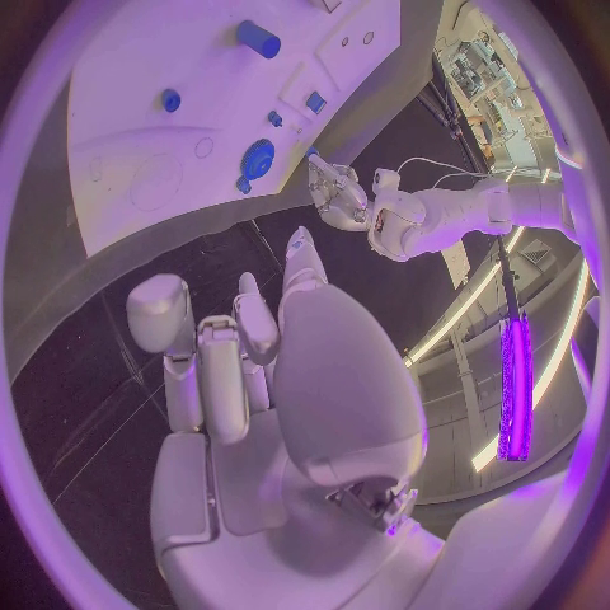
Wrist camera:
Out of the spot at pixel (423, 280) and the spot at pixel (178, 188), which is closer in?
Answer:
the spot at pixel (178, 188)
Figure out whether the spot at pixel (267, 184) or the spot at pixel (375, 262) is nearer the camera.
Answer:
the spot at pixel (267, 184)
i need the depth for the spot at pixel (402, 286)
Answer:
around 1.018 m
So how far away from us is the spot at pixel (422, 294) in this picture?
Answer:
around 1.008 m
